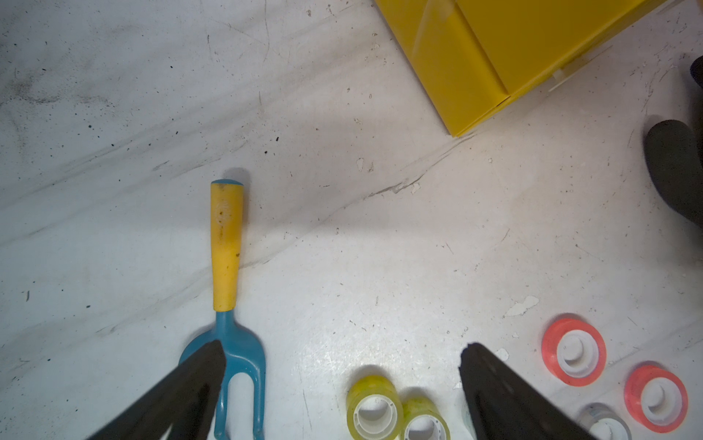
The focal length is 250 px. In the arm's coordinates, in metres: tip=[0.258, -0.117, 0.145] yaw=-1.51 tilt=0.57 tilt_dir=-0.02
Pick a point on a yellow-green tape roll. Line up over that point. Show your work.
Yellow-green tape roll: at (423, 419)
Where the gripper would land: (338, 291)
Error right in the picture ~ 0.076 m
Error up in the picture ~ -0.106 m
Picture right, in the arm's axes = (cos(yaw), sin(yaw)) = (cos(-1.51), sin(-1.51)) = (0.061, -0.998)
Picture up, in the arm's axes = (-sin(yaw), cos(yaw)) = (0.998, 0.061)
Move = error right * picture right + error up * picture up = 0.076 * (0.061, -0.998) + (-0.106) * (0.998, 0.061) = (-0.101, -0.082) m
New position = tip + move = (0.258, -0.117) + (-0.101, -0.082) = (0.157, -0.199) m
Length of the move = sqrt((-0.101)**2 + (-0.082)**2) = 0.130 m
Lined up already (within 0.02 m)? 0.130 >= 0.02, so no
